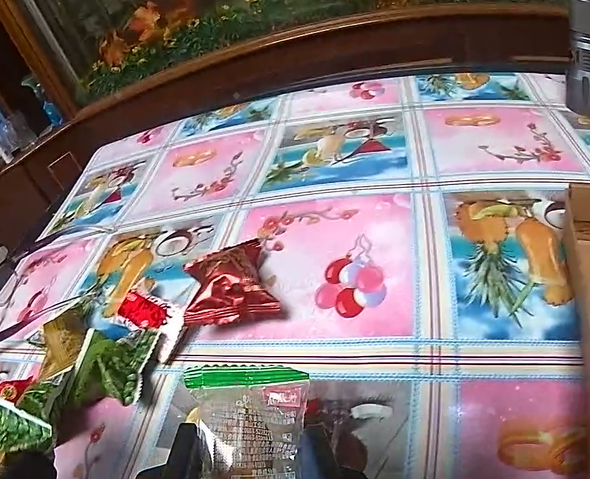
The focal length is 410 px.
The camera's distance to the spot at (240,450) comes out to 4.2 in.
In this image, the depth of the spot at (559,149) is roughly 11.3 in.
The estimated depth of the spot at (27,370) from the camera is 10.0 in.
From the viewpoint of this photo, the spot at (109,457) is 7.0 in away.
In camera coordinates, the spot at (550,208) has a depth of 9.3 in.
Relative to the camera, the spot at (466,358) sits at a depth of 6.8 in.
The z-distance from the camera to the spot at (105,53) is 46.3 in.
